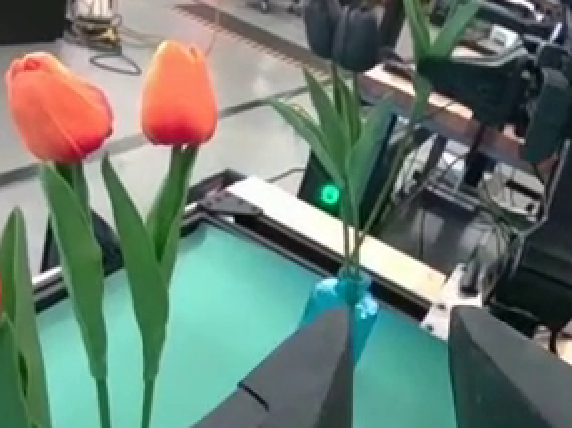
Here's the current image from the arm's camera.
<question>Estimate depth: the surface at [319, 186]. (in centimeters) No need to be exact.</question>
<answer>234</answer>
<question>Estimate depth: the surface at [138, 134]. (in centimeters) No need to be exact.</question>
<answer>307</answer>
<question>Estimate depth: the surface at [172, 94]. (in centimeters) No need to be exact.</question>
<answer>28</answer>
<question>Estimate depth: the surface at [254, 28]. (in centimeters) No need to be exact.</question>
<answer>520</answer>
